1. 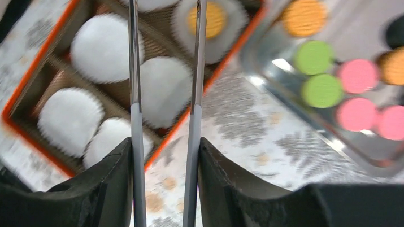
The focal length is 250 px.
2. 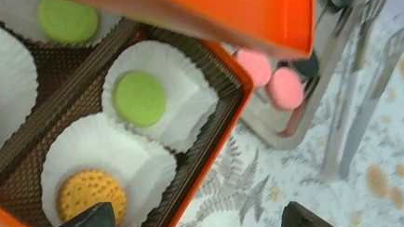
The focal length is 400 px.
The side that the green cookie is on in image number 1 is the right.
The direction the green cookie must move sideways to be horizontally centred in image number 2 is right.
